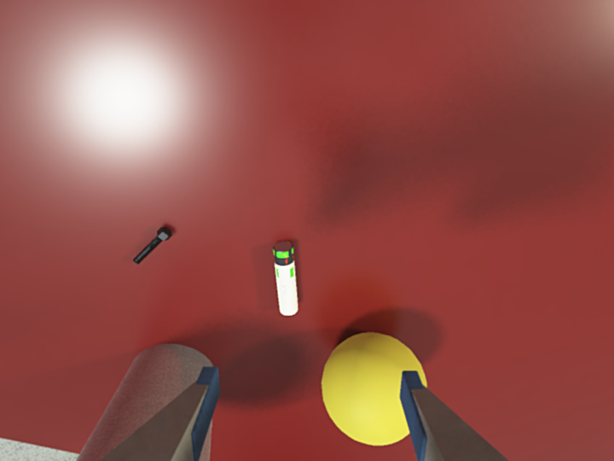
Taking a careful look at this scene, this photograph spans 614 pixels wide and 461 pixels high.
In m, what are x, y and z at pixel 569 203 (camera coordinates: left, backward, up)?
(-0.139, -0.205, 0.014)

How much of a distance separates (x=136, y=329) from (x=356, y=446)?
19.7 centimetres

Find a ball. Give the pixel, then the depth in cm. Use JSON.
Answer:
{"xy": [368, 388], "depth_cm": 19.9}

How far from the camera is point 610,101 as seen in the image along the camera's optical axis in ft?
0.585

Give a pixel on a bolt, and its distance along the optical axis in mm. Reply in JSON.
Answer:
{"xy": [153, 243], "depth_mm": 200}

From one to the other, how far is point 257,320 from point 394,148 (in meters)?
0.130

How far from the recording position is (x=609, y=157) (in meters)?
0.193

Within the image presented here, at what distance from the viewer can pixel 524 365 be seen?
26.9cm

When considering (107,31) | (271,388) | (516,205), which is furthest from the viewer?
(271,388)

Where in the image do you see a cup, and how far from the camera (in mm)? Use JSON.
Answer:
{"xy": [146, 396], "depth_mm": 206}

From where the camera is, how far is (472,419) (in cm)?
29.8

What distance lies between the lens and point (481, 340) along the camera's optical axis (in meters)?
0.254

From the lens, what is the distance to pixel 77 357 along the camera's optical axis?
0.245m

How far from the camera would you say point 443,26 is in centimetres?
15.9

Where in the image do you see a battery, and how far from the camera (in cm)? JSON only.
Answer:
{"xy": [286, 277], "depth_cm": 20.8}

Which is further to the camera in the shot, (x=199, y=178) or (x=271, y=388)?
(x=271, y=388)

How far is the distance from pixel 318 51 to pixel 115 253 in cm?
14.7

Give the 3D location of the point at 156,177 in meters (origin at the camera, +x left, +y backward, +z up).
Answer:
(0.073, -0.187, 0.025)

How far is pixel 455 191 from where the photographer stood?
198 millimetres

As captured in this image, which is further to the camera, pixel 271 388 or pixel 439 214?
pixel 271 388

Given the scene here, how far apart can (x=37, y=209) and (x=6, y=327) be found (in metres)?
0.090
